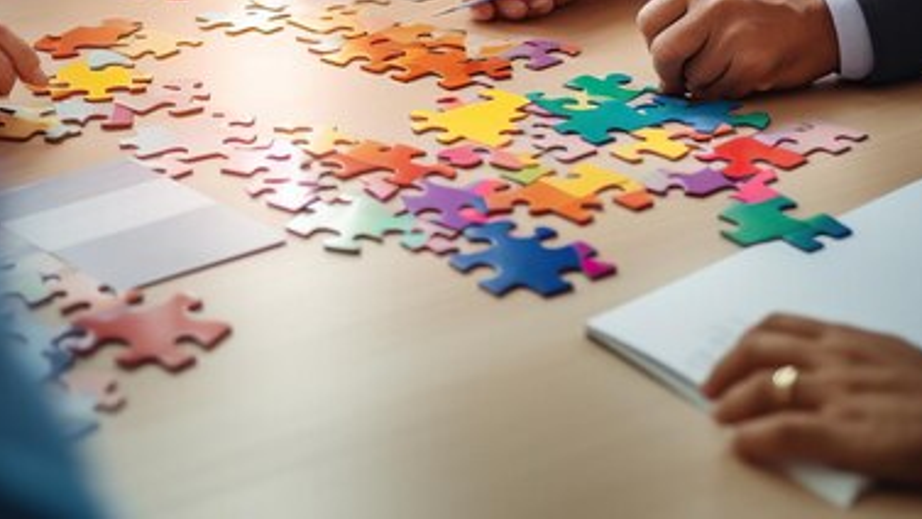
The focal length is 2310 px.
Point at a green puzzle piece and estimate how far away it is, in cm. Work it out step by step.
Location: (778, 226)
Edges: (720, 219), (852, 231)
Size in the image = √((852 - 720)² + (231 - 219)²) = 133 px
Actual size ≈ 7.9 cm
Distance = focal length · actual size / size in the image = 2310 · 7.9 / 133 = 137.2 cm
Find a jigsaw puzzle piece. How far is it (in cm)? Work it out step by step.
Location: (152, 334)
Edges: (79, 329), (228, 331)
Size in the image = √((228 - 79)² + (331 - 329)²) = 149 px
Actual size ≈ 8.2 cm
Distance = focal length · actual size / size in the image = 2310 · 8.2 / 149 = 127.1 cm
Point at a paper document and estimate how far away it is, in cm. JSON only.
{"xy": [128, 224], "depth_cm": 140.5}
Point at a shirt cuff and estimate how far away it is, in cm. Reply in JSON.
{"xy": [847, 30], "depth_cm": 161.4}
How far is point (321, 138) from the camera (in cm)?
152.7
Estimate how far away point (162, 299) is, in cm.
131.2
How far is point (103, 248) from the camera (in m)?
1.370
